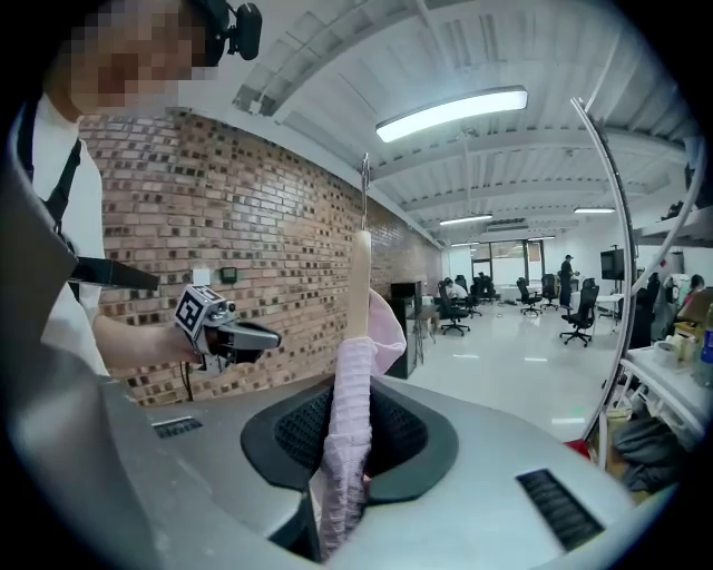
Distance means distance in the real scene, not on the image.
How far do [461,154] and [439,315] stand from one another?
387.4 cm

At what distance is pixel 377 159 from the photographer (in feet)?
7.689

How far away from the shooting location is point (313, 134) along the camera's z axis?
5.352 ft

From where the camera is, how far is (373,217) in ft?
8.673

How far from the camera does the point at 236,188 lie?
3.305 feet

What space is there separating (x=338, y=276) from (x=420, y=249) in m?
4.007

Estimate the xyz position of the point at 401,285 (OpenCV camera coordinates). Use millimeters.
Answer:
(873, 22, 2944)

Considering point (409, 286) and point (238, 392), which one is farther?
point (409, 286)

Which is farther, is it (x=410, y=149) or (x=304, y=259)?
(x=410, y=149)

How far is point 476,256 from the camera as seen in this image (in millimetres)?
5276

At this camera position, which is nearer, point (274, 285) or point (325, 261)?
point (274, 285)

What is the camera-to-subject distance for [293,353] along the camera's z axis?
1393 millimetres

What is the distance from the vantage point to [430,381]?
218.8cm

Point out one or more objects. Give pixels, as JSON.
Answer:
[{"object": "hanger", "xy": [362, 267]}]

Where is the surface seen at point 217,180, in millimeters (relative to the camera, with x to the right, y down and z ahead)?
(-949, -730, 885)

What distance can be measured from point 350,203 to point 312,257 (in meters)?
1.053

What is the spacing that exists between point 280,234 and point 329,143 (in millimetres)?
1605

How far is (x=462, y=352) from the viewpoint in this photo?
2.865 metres
